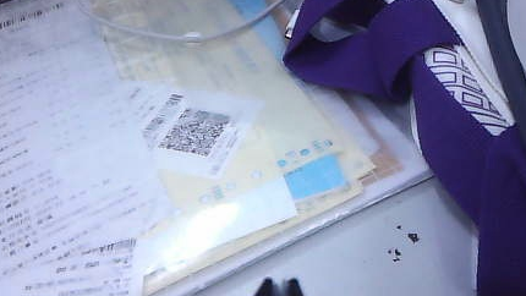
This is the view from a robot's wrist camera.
From the camera's view, to which side is the gripper displaced from the qr code label @ (192, 132), left or right?
Answer:
Right
If someone said the camera shows the qr code label @ (192, 132) on the gripper's right, would you agree or disagree?
Answer:
Disagree
If arms enter from the left and right edges of the photo and the nearer arm always does the grasp, should the left arm take the papers @ (44, 182)?
Answer:
Yes
